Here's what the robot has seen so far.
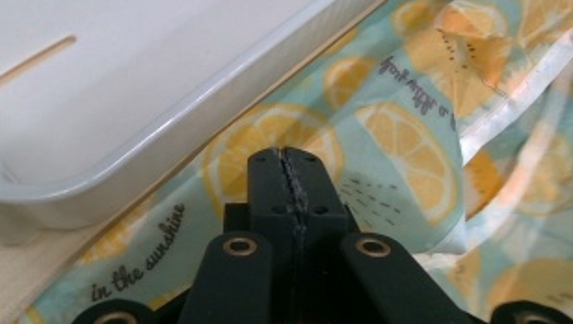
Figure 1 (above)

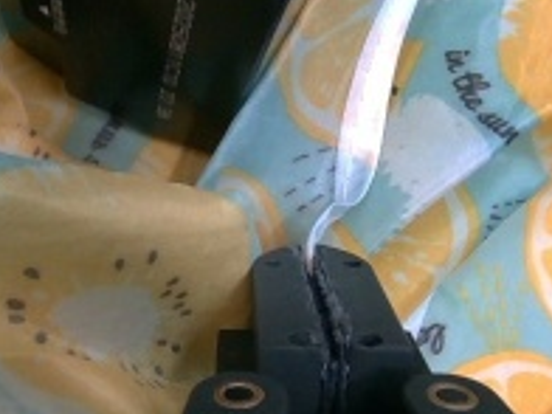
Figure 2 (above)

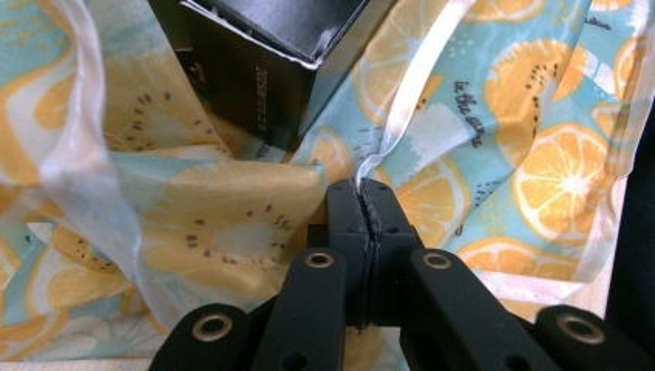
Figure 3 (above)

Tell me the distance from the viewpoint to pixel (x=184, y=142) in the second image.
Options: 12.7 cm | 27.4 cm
12.7 cm
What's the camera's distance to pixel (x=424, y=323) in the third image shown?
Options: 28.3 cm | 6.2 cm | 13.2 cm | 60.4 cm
6.2 cm
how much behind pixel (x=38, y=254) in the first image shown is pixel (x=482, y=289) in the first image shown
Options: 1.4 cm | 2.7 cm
2.7 cm
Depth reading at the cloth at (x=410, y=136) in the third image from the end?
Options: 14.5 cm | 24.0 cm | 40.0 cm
14.5 cm
